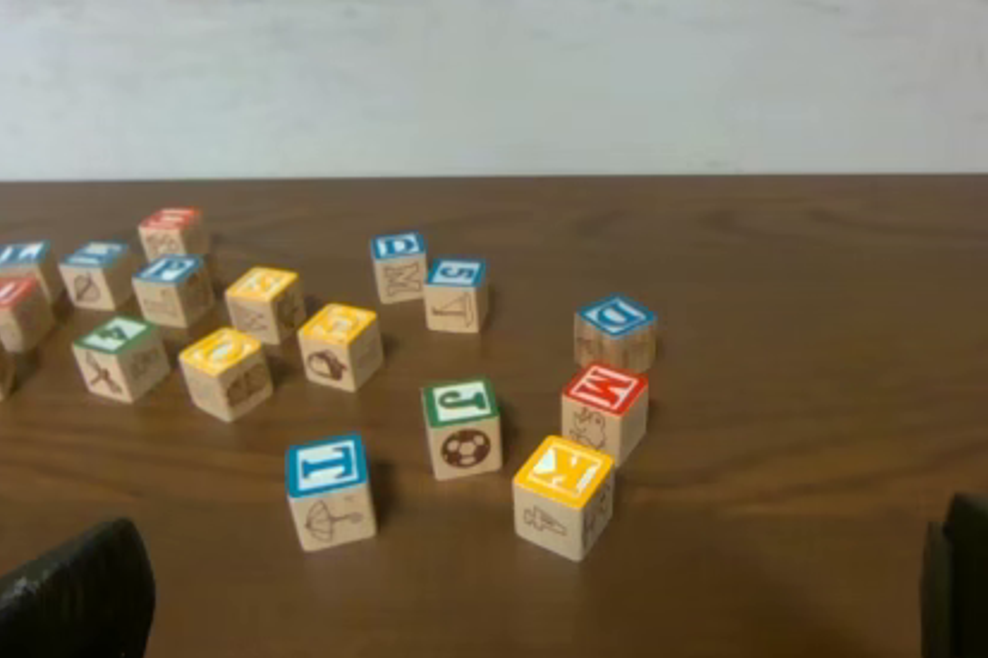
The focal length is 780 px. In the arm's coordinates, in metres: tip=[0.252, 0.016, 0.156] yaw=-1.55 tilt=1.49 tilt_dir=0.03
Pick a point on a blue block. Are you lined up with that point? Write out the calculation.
Blue block: at (331, 486)
Going straight down, the gripper lands: below the image
Error right in the image ≈ -0.081 m
Error up in the image ≈ 0.157 m
Image right, in the arm's axes = (cos(yaw), sin(yaw)) = (cos(-1.55), sin(-1.55)) = (0.021, -1.000)
Image up, in the arm's axes = (-sin(yaw), cos(yaw)) = (1.000, 0.021)
Move = error right × image right + error up × image up = -0.081 × (0.021, -1.000) + 0.157 × (1.000, 0.021) = (0.155, 0.084) m
New position = tip + move = (0.252, 0.016) + (0.155, 0.084) = (0.407, 0.100) m
Distance to move = √(0.155² + 0.084²) = 0.176 m
Lined up (within 0.02 m)? 0.176 ≥ 0.02, so no
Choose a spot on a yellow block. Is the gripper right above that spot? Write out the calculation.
Yellow block: at (563, 496)
Going straight down, the gripper lands: below the image
Error right in the image ≈ 0.008 m
Error up in the image ≈ 0.150 m
Image right, in the arm's axes = (cos(yaw), sin(yaw)) = (cos(-1.55), sin(-1.55)) = (0.021, -1.000)
Image up, in the arm's axes = (-sin(yaw), cos(yaw)) = (1.000, 0.021)
Move = error right × image right + error up × image up = 0.008 × (0.021, -1.000) + 0.150 × (1.000, 0.021) = (0.150, -0.005) m
New position = tip + move = (0.252, 0.016) + (0.150, -0.005) = (0.402, 0.011) m
Distance to move = √(0.150² + (-0.005)²) = 0.150 m
Lined up (within 0.02 m)? 0.150 ≥ 0.02, so no
